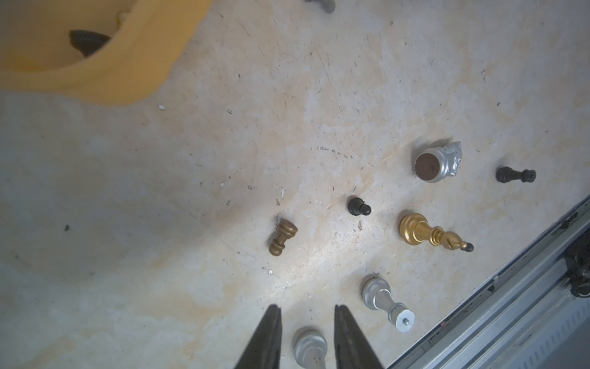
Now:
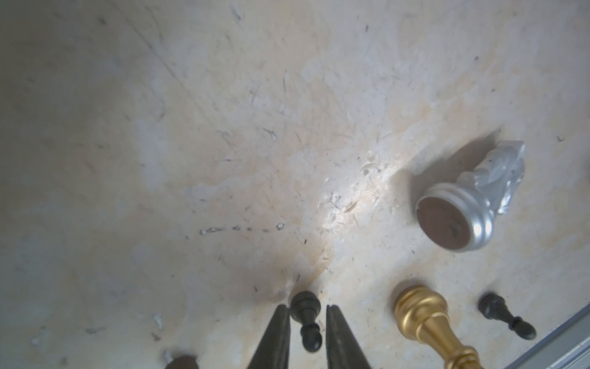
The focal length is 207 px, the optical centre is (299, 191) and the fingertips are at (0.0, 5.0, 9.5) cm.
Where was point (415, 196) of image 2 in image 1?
[414, 158]
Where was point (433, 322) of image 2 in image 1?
[420, 225]
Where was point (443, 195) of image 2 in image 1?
[428, 152]
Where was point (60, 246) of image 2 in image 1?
[258, 135]
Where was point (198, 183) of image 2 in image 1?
[324, 124]
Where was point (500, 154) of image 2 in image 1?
[451, 144]
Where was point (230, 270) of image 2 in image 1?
[324, 173]
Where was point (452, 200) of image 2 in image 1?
[432, 153]
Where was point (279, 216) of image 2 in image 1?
[353, 150]
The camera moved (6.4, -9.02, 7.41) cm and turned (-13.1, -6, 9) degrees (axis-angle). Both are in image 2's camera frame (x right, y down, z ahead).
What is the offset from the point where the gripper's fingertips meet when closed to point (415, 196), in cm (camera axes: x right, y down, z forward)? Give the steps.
Same point in image 1: (414, 158)
Lens distortion: small
With the camera's turn undone = (414, 158) rotated by (13.1, 6, -9) degrees = (443, 80)
Disparity in y = 80 - 196 = -116 px
Pixels from centre = 80 - 191 = -111 px
Depth = (focal length * move down - pixels from centre * move ahead) / disparity = (207 * (-9.02) - (-111) * 7.41) / (-116) = (-1867.14 - (-822.51)) / (-116) = -1044.63 / (-116) = 9.0 cm
Right of the camera = (x - centre x) * depth / focal length = (415 - 299) * 9.0 / 207 = 5.0 cm
Down from the camera = (y - centre y) * depth / focal length = (196 - 191) * 9.0 / 207 = 0.2 cm
From the fingertips = (right, down, depth) - fingertips = (5.0, 0.2, 9.0) - (0.0, 5.0, 9.5) = (5.0, -4.8, -0.5) cm
Between the fingers? no
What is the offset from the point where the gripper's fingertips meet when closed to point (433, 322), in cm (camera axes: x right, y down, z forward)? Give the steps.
Same point in image 1: (420, 225)
Lens distortion: small
With the camera's turn undone = (420, 225) rotated by (13.1, 6, -9) degrees = (451, 156)
Disparity in y = 156 - 322 = -166 px
Pixels from centre = 156 - 191 = -35 px
Depth = (focal length * move down - pixels from centre * move ahead) / disparity = (207 * (-9.02) - (-35) * 7.41) / (-166) = (-1867.14 - (-259.35)) / (-166) = -1607.79 / (-166) = 9.7 cm
Right of the camera ~ 6.3 cm
Down from the camera ~ 5.8 cm
From the fingertips = (right, down, depth) - fingertips = (6.3, 5.8, 9.7) - (0.0, 5.0, 9.5) = (6.3, 0.8, 0.2) cm
Between the fingers? no
